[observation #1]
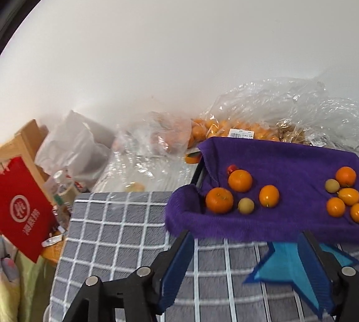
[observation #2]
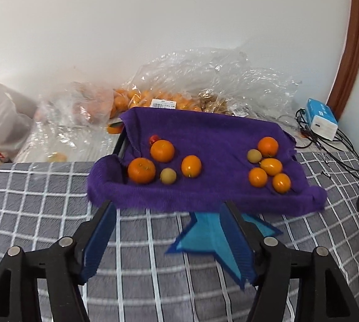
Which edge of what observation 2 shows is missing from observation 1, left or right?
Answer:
right
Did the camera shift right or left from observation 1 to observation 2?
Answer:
right
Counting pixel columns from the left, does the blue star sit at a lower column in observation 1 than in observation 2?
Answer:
no
